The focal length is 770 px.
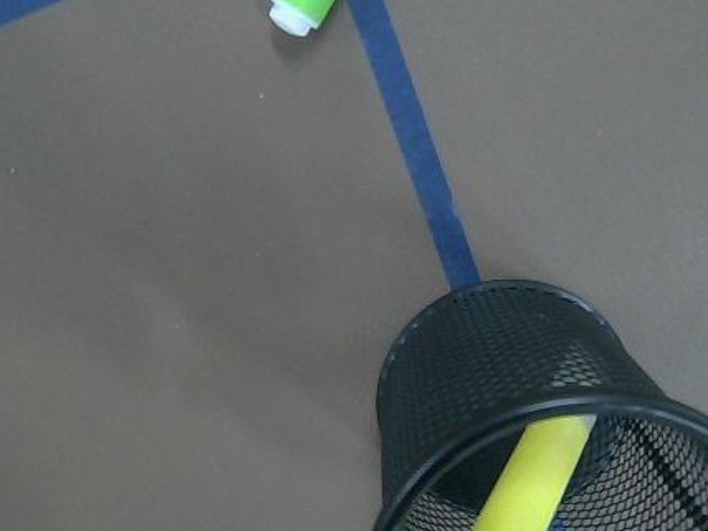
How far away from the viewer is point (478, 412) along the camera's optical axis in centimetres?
15.2

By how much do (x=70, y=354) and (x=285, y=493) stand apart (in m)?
0.084

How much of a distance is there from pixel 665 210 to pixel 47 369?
0.200 metres

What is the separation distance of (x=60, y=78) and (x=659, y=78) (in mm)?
175

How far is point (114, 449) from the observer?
0.255 metres

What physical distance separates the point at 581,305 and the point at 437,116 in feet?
0.242

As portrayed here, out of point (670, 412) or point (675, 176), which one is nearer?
point (670, 412)

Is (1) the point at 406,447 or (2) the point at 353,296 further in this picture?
(2) the point at 353,296

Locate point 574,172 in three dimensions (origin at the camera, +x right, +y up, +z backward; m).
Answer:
(0.067, 0.028, -0.230)

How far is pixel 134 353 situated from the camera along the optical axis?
24.7cm

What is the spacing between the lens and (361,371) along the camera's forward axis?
0.811 ft

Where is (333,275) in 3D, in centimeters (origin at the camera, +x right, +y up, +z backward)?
(-0.6, -0.3, -23.9)

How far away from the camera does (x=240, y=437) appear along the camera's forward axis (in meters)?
0.253

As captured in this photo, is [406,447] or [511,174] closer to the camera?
[406,447]

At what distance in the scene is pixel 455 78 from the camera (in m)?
0.224

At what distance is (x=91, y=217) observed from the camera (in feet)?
0.774

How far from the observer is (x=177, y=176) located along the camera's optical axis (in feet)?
0.762

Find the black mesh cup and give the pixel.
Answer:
[503,358]
